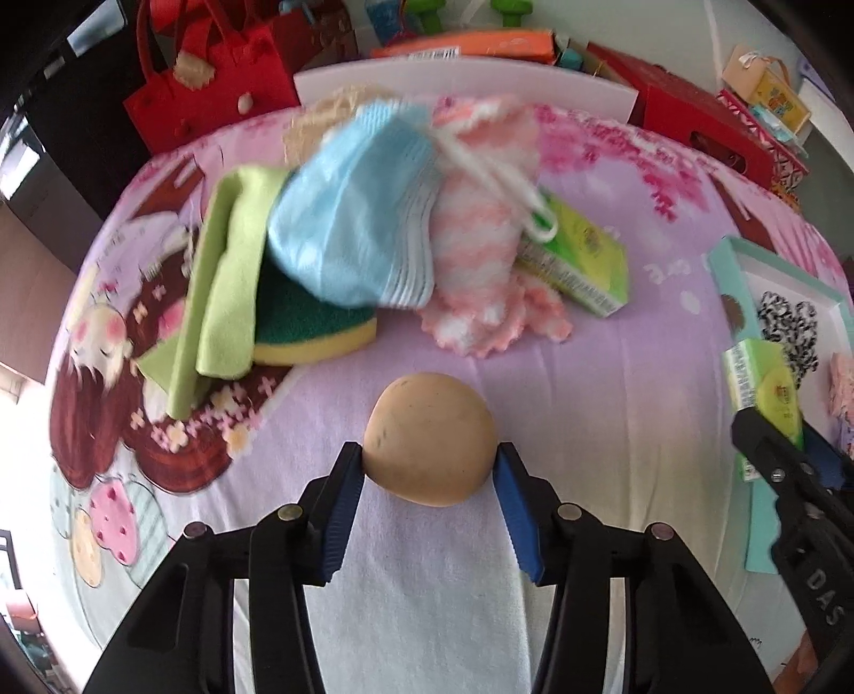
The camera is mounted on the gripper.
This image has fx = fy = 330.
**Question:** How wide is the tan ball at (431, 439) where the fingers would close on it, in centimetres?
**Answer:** ~4.5 centimetres

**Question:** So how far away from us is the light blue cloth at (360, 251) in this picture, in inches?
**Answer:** ~4.1 inches

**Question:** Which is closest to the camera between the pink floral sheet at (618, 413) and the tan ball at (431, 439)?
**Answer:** the tan ball

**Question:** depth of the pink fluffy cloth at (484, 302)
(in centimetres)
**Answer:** ~13.2 centimetres

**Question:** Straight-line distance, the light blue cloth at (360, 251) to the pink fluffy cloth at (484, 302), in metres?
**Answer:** ~0.055 metres

